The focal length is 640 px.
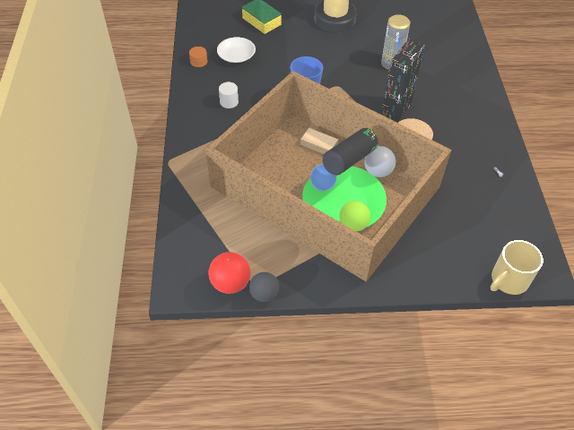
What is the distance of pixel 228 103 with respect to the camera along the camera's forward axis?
1.535 meters

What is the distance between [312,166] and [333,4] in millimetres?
508

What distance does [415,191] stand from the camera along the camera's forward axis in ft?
4.083

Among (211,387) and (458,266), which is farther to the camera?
(211,387)

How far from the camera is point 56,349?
4.444ft

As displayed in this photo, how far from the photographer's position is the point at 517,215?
1.364 meters

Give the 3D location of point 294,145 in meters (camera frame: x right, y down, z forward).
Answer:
(0.017, -0.159, 1.472)

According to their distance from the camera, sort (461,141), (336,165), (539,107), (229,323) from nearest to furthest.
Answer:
(336,165)
(461,141)
(229,323)
(539,107)

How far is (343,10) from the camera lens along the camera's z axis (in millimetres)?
1699

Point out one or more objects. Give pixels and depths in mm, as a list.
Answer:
- can [350, 151]: 1283 mm
- cylinder [228, 95]: 1515 mm
- ball [380, 162]: 1354 mm
- box [317, 141]: 1454 mm

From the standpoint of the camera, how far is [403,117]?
5.037ft

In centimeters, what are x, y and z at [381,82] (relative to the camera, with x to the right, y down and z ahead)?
(23.6, -33.0, 160.8)

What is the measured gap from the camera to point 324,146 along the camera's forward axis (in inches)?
56.86

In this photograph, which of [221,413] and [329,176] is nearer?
[329,176]

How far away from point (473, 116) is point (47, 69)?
0.972 meters

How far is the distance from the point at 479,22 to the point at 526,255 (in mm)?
791

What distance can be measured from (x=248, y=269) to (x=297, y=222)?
0.456ft

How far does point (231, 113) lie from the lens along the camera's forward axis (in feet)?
5.048
